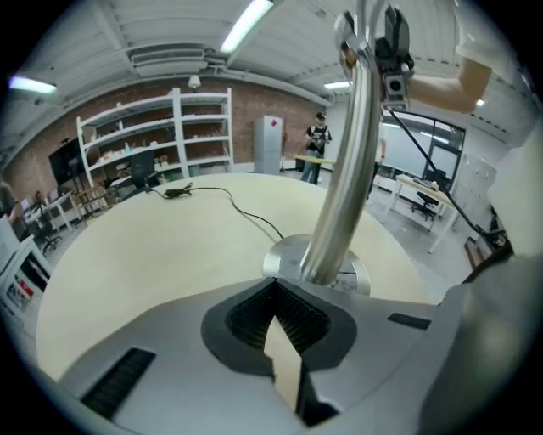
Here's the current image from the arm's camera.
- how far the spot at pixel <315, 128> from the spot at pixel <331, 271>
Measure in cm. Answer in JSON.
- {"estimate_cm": 265.2}
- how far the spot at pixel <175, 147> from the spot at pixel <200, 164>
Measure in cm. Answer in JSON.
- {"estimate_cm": 70.1}
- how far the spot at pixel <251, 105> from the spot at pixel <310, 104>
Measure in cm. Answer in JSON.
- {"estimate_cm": 220.0}
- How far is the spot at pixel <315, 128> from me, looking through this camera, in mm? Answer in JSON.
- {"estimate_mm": 2057}
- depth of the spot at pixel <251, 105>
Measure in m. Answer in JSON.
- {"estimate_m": 2.618}
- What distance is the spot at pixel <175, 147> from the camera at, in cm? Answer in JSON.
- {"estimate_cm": 215.2}
